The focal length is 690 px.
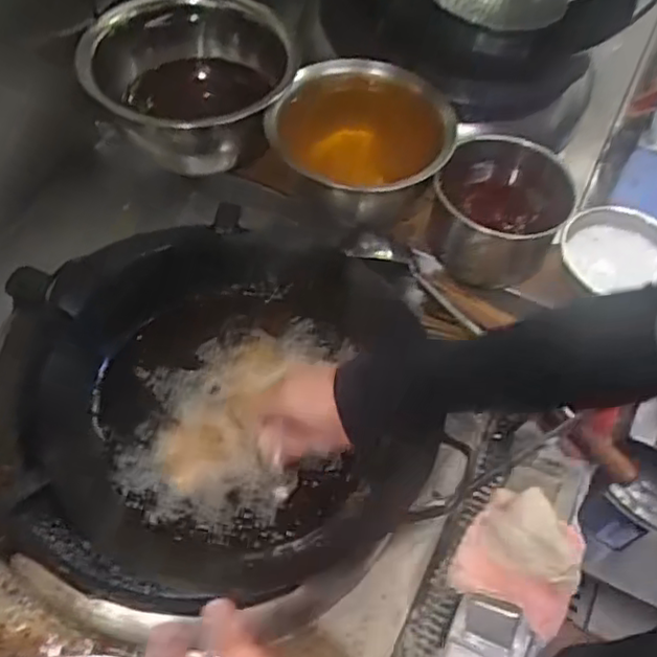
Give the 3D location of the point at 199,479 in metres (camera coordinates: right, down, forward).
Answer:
(-0.143, 0.167, 0.764)

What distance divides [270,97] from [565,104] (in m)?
0.510

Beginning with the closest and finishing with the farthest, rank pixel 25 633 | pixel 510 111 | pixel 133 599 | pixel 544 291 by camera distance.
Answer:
1. pixel 133 599
2. pixel 25 633
3. pixel 544 291
4. pixel 510 111

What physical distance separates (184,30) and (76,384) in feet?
2.051

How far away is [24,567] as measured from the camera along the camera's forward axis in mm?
732

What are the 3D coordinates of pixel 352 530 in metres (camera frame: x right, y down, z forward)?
(0.025, 0.211, 0.720)

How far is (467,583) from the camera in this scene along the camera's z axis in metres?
0.742

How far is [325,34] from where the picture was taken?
1.142m

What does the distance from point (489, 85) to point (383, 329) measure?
0.425 m

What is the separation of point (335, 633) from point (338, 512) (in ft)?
0.572

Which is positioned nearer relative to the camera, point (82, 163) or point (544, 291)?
point (544, 291)

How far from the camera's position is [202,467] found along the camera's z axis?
0.773 m

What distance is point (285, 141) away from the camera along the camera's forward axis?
101.4 cm

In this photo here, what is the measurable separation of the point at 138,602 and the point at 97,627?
62 millimetres

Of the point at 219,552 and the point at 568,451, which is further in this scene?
the point at 568,451

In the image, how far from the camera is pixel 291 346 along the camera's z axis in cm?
85.9

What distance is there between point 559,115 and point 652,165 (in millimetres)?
168

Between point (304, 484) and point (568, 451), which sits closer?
point (304, 484)

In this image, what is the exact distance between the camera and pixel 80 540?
69.8cm

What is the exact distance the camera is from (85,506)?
71.6 centimetres

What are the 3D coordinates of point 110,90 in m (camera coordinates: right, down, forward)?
(-0.337, -0.367, 1.067)

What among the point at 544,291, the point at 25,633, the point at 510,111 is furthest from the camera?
the point at 510,111

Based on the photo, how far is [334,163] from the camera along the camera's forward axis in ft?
3.539
